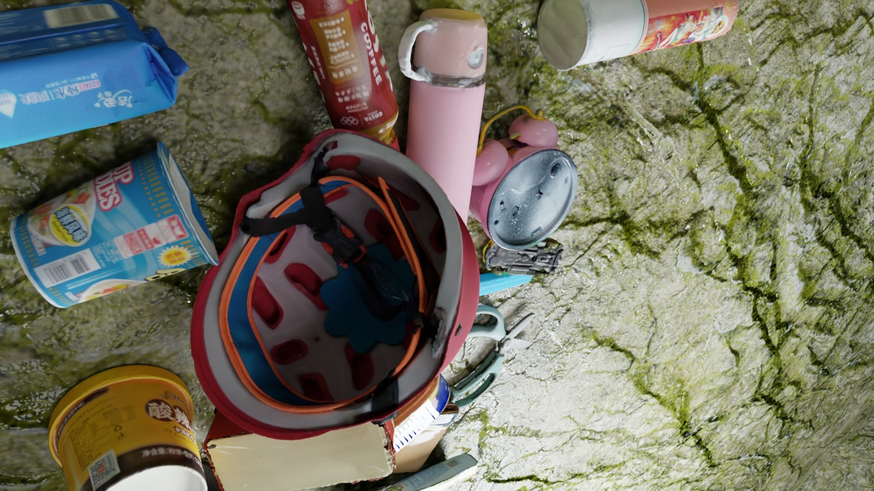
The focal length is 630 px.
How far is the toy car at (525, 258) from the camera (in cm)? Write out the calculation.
Edges: (483, 260), (561, 255)
Physical size parallel to the image plane ≈ 9.3 cm
Size in the image = sqrt((561 - 483)^2 + (260 - 255)^2) = 78 px
Depth = focal length * physical size / size in the image = 630 * 9.3 / 78 = 75.1 cm
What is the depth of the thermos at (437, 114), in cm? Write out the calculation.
Edges: (465, 10), (465, 222)
Physical size parallel to the image plane ≈ 19.0 cm
Size in the image = 222 - 10 = 212 px
Depth = focal length * physical size / size in the image = 630 * 19.0 / 212 = 56.5 cm
